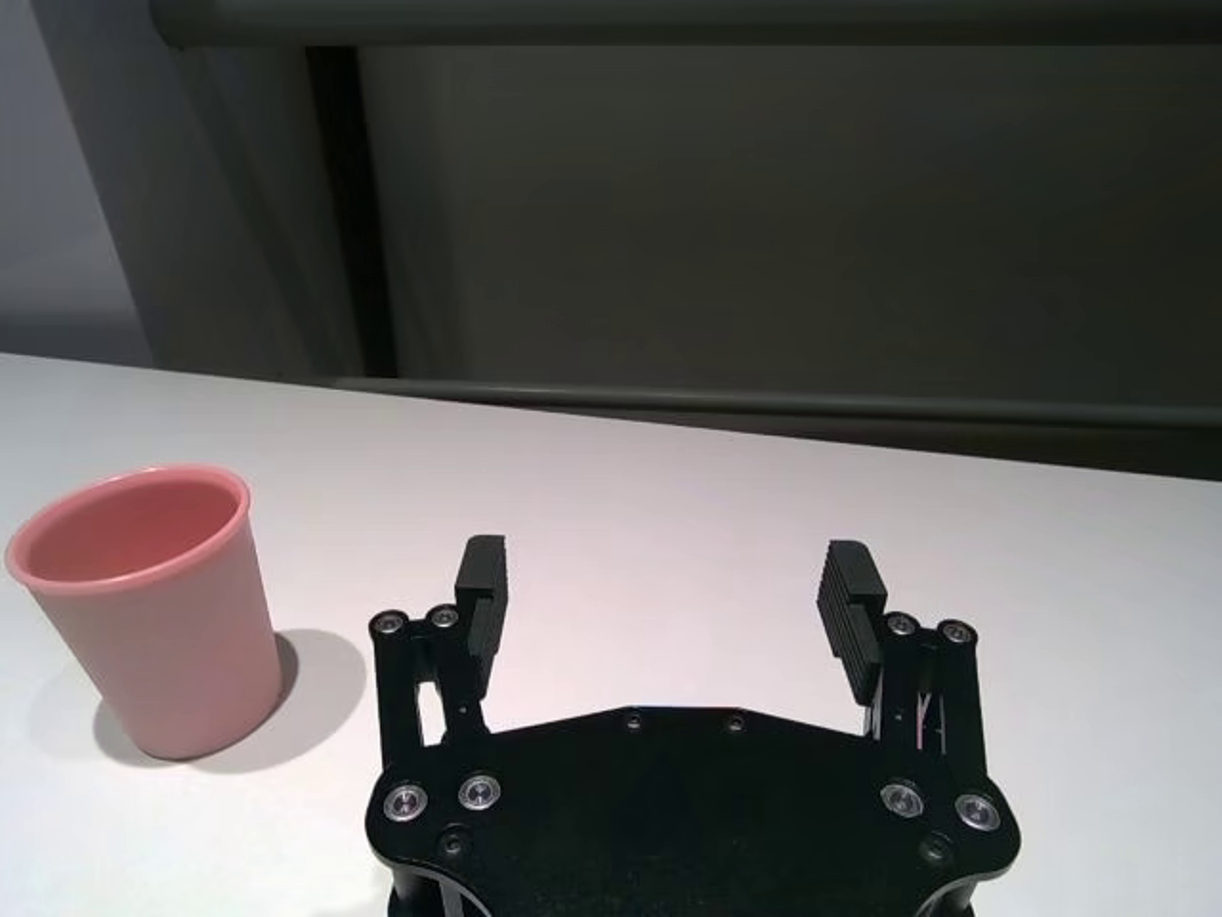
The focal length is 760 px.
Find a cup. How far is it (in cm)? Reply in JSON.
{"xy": [159, 604], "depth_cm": 21.8}
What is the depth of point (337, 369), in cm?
94.5
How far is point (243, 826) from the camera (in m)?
0.235
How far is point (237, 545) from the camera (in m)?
0.235
